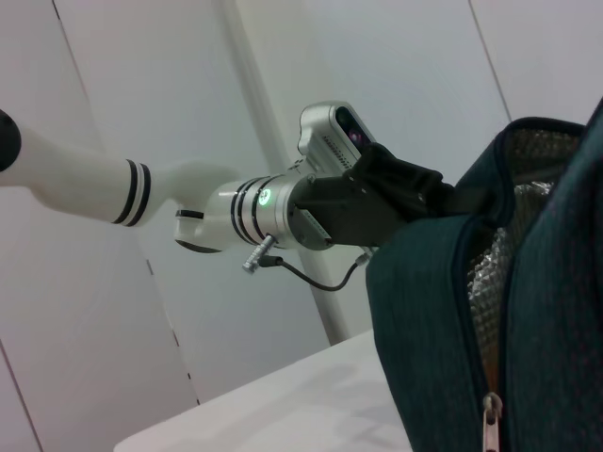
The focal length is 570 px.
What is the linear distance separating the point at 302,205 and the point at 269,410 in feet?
1.10

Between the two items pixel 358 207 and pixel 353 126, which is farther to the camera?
pixel 353 126

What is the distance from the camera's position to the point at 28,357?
1356 mm

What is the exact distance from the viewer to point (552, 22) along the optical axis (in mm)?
618

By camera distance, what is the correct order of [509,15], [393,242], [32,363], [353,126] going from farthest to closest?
[32,363]
[509,15]
[353,126]
[393,242]

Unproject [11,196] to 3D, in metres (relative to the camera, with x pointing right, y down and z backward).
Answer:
(-0.697, -0.074, -1.357)

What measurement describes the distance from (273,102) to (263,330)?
1.917 ft

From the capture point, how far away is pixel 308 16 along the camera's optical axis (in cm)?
108.2

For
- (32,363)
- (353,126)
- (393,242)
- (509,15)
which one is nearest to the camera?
(393,242)

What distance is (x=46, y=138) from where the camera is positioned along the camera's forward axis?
1.429 ft

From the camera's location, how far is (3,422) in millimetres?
1333

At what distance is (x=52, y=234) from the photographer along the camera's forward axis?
4.548ft

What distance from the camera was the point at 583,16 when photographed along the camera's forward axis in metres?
0.58

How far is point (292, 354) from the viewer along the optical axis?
150.0 cm

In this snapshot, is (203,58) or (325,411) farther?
(203,58)

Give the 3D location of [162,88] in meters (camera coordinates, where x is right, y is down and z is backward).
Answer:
(-0.360, -0.343, -1.419)

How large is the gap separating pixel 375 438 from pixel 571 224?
1.121ft

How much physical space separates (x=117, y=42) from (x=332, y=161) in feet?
3.73

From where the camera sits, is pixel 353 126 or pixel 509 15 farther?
pixel 509 15

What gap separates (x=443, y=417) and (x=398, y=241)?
0.244ft

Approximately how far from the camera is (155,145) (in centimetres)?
142.0

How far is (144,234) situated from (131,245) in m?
0.04

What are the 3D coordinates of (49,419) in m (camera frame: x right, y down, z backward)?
(-0.612, 0.455, -1.365)
